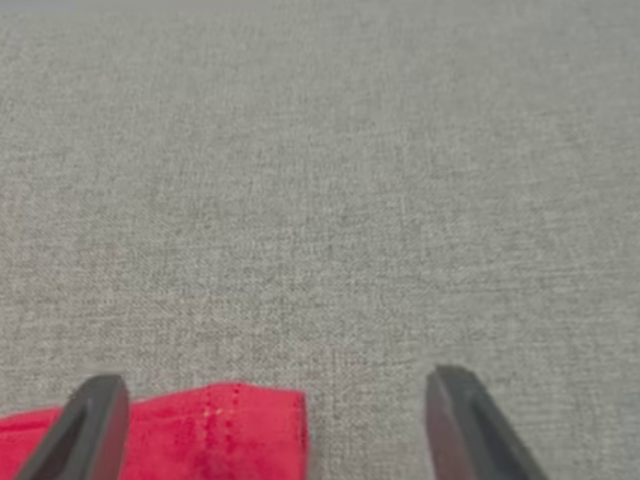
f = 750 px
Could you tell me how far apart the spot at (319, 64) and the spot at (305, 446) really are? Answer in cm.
Roughly 11.4 cm.
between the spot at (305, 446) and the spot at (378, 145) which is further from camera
The spot at (378, 145).
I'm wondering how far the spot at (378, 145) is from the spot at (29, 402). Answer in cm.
Roughly 10.0 cm.
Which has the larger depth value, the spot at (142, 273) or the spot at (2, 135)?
The spot at (2, 135).
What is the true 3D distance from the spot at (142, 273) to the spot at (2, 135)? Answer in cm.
Roughly 7.5 cm.
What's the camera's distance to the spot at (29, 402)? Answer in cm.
Roughly 15.1 cm.
